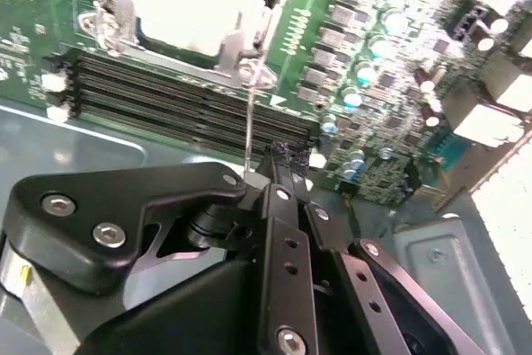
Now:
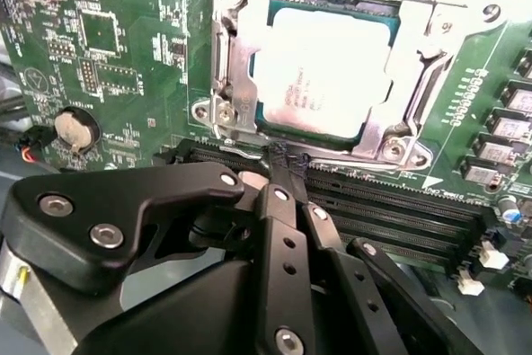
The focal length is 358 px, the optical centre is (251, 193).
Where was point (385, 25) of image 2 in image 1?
out of view
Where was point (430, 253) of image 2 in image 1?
hidden
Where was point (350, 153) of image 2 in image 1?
[213, 71]
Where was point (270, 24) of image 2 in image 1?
out of view
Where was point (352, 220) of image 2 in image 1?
[220, 130]
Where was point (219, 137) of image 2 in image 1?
[105, 48]
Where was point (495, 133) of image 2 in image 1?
[315, 61]
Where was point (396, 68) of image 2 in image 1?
[244, 1]
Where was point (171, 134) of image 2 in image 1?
[59, 42]
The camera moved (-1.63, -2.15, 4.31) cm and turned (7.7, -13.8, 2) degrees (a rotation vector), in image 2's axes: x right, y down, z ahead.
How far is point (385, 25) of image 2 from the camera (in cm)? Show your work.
In image 1: out of view, so can't triangulate
Depth: about 11.3 cm
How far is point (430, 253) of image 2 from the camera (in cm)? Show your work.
In image 1: hidden, so can't triangulate
Depth: about 17.2 cm
